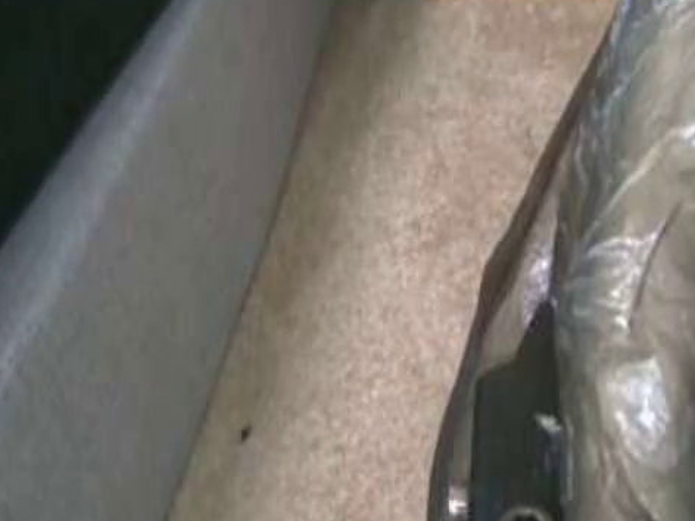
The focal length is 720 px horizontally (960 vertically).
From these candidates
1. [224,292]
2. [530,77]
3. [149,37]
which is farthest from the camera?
[530,77]

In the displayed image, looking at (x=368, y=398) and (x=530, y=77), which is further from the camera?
(x=530, y=77)

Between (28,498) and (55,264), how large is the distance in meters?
0.095

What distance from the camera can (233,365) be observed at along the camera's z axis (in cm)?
60.1

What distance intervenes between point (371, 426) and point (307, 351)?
0.261ft

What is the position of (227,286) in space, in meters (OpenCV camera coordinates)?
(-0.090, 0.017, 0.598)

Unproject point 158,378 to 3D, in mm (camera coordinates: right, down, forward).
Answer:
(-124, 62, 519)

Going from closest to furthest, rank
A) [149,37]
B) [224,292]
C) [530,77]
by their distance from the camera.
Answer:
1. [149,37]
2. [224,292]
3. [530,77]

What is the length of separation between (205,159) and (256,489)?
0.183 m

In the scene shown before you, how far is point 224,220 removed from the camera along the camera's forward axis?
1.930ft

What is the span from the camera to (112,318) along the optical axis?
47.2 centimetres

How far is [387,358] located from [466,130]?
0.662ft

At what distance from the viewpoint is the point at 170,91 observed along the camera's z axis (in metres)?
0.511

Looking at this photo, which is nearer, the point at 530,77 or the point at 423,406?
the point at 423,406

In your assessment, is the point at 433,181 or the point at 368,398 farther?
the point at 433,181

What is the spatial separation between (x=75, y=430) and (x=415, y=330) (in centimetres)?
24.7

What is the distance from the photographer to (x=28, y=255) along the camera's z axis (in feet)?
1.371

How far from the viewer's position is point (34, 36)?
41.1cm

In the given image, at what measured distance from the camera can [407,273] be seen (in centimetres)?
60.9

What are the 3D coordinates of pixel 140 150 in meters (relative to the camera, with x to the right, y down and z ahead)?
(-0.123, -0.049, 0.485)

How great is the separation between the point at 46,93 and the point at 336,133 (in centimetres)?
33.2

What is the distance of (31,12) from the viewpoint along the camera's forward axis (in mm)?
409

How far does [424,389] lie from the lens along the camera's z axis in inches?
21.47
